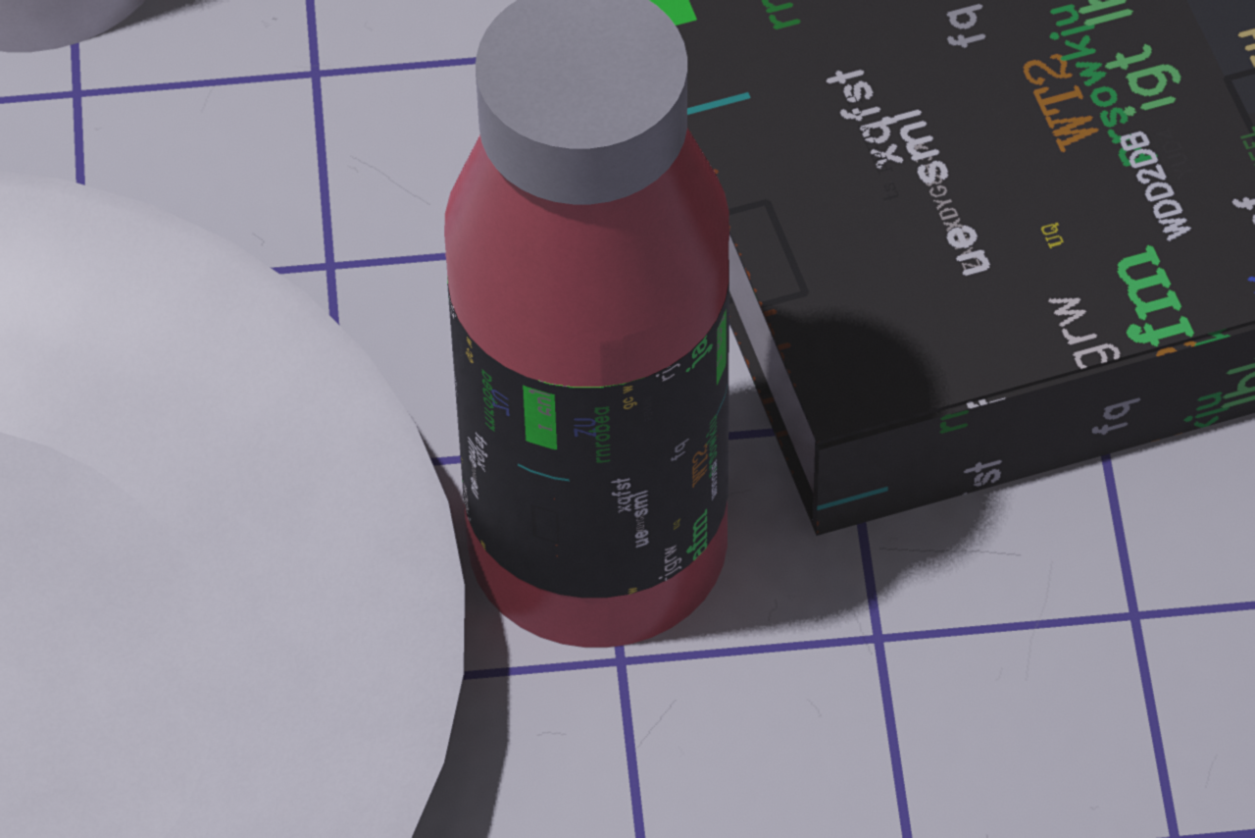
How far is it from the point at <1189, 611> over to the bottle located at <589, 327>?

It's about 129mm.

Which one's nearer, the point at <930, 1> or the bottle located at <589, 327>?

The bottle located at <589, 327> is nearer.

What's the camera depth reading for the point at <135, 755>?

About 773mm.

